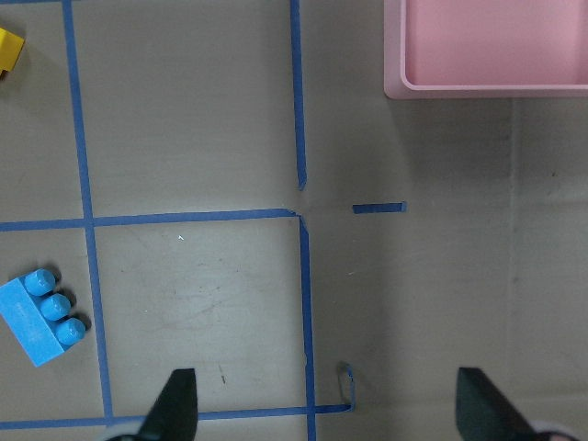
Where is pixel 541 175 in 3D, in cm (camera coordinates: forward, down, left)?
(48.2, -5.4, -27.8)

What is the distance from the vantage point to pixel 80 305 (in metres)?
0.485

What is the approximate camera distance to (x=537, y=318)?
1.649 ft

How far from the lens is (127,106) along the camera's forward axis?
1.508ft

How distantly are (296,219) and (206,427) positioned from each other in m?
0.272

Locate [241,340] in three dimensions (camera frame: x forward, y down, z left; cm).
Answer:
(49.6, 13.7, 6.4)

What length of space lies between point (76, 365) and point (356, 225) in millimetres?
362

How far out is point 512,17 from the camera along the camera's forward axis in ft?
1.498

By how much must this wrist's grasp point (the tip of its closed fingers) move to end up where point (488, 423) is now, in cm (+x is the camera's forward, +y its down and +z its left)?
(-3.7, 0.1, -4.3)

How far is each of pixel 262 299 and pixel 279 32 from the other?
29.5 centimetres

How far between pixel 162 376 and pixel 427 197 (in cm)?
37.0

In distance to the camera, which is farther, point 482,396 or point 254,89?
point 254,89

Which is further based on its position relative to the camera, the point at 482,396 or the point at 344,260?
the point at 344,260

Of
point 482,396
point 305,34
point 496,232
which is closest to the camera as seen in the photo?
point 482,396

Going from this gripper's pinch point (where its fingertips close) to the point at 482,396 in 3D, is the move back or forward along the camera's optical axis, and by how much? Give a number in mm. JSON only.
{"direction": "back", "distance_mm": 34}

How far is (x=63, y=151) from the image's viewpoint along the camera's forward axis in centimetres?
46.3

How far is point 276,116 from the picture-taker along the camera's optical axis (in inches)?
18.33

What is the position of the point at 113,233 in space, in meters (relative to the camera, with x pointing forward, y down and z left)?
(0.476, 0.013, 0.204)

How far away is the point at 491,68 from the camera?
463 mm

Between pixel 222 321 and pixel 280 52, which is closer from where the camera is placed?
pixel 280 52

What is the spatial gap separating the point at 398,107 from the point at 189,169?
239 mm

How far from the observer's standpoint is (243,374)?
50.1cm

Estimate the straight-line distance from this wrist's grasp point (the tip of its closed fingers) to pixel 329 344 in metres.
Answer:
0.351

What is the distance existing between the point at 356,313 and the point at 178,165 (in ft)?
0.863

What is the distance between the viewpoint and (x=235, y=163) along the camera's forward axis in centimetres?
47.1

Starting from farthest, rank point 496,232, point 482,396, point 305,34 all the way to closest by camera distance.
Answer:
point 496,232, point 305,34, point 482,396

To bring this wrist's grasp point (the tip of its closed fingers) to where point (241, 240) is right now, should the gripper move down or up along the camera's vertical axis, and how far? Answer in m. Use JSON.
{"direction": "up", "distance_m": 0.037}
